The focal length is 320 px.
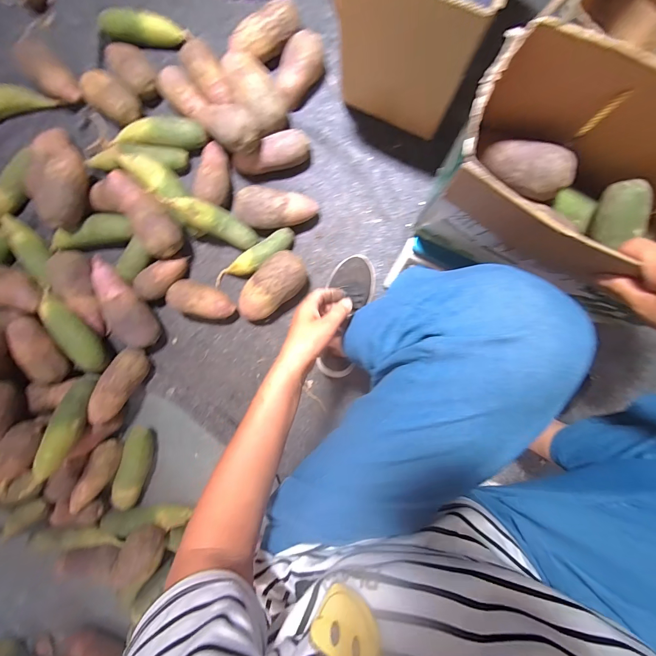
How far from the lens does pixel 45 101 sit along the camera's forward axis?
0.712 m

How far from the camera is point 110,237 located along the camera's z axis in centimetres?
68.7

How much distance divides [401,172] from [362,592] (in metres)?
0.675

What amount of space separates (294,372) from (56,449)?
58.7 cm

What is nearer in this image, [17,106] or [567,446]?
[567,446]

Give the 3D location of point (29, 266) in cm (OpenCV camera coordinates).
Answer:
(-64.7, -13.3, 70.2)

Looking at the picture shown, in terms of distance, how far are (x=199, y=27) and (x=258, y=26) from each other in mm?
188

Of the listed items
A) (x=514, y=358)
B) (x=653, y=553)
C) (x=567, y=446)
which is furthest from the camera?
(x=567, y=446)

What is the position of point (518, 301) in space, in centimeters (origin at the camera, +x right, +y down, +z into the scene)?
(13.2, -1.8, 22.4)

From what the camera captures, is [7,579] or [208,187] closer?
[208,187]

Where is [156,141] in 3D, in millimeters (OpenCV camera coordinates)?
(-340, -369, 642)

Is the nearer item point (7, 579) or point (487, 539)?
point (487, 539)

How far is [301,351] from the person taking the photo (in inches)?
14.81

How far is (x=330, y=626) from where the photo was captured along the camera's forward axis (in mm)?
192

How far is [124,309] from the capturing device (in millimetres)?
643

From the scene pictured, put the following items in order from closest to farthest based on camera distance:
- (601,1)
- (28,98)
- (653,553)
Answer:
(653,553)
(601,1)
(28,98)

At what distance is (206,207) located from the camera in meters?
0.615

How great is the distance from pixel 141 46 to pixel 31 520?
106.8 cm

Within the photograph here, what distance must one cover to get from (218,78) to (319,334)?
58.6 centimetres

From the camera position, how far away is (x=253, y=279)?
63.6 centimetres

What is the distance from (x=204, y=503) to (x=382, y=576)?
183 millimetres

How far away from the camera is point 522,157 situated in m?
0.398

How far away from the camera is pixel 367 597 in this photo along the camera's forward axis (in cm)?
22.0
